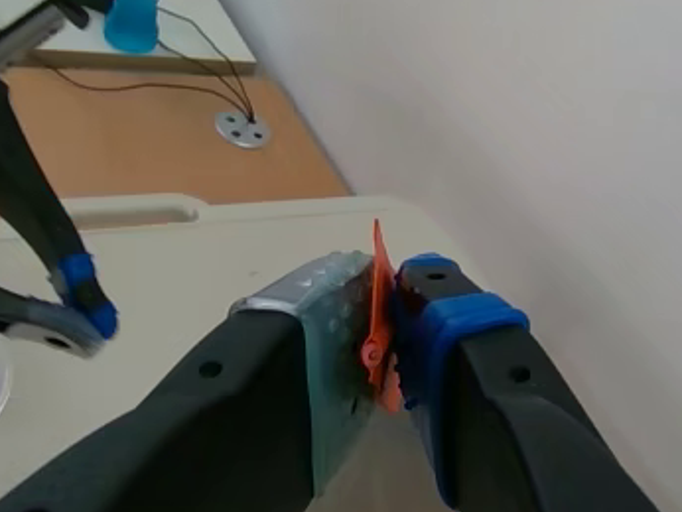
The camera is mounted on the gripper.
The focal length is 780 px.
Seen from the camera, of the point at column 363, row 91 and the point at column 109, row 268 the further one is the point at column 363, row 91.
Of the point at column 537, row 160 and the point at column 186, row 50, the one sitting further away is the point at column 186, row 50.
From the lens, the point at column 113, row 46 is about 107 centimeters away.
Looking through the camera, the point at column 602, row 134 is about 70 centimeters away.
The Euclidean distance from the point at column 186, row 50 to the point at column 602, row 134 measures 64 centimeters.
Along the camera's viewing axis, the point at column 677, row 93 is 63 centimeters out.
